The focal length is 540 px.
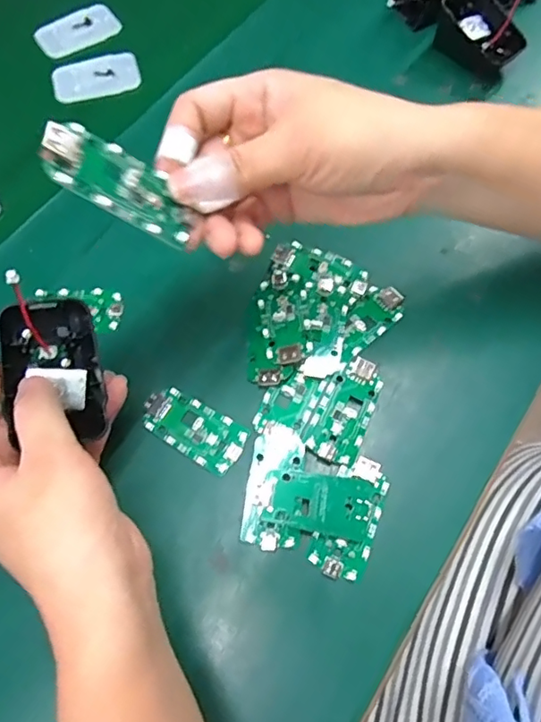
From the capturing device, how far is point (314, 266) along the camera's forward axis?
355 millimetres

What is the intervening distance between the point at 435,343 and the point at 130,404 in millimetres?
198

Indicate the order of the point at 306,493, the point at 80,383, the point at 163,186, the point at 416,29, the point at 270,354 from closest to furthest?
the point at 163,186, the point at 80,383, the point at 306,493, the point at 270,354, the point at 416,29

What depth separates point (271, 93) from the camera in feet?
0.751

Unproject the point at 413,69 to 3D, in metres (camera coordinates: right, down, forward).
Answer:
(0.120, -0.245, 0.445)

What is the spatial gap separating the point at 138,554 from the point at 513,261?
0.974 ft

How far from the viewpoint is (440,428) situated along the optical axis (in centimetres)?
32.4

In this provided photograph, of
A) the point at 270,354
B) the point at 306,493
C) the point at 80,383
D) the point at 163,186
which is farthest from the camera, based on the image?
the point at 270,354

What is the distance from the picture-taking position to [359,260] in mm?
356

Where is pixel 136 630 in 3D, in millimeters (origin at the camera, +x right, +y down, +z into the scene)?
(-51, 101, 205)

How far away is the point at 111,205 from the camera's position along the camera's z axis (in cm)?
20.1

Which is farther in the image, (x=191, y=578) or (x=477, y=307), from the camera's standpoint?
(x=477, y=307)

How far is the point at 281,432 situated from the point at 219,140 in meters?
0.161

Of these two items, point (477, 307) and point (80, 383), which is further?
point (477, 307)

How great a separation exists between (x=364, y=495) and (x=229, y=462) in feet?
0.257

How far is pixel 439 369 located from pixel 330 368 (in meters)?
0.071

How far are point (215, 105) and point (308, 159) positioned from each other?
0.052 m

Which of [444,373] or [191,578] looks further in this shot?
[444,373]

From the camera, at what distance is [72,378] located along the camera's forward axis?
0.868 ft

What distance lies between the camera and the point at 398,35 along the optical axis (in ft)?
1.488

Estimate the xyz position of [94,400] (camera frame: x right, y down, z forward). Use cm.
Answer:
(-8.7, 1.9, 26.6)

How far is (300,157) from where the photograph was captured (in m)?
0.216

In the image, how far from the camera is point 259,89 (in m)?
0.231
